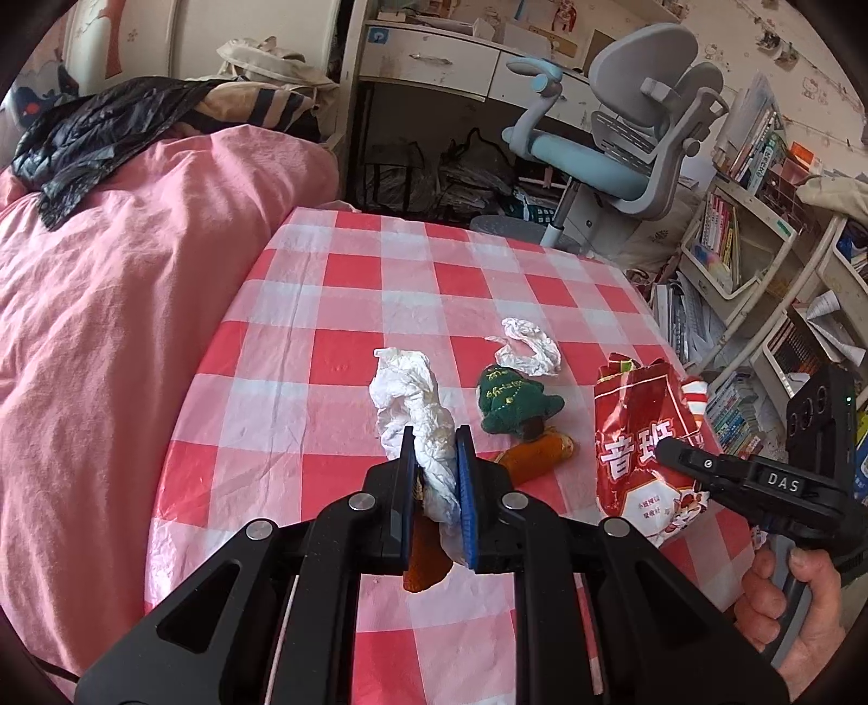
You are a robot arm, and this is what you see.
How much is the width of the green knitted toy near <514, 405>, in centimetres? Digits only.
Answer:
5.1
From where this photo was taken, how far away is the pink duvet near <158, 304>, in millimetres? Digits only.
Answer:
192
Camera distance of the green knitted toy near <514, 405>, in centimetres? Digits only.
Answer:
21.3
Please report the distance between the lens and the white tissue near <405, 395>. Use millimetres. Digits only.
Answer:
132
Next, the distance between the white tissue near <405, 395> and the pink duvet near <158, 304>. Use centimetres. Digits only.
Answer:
21.6
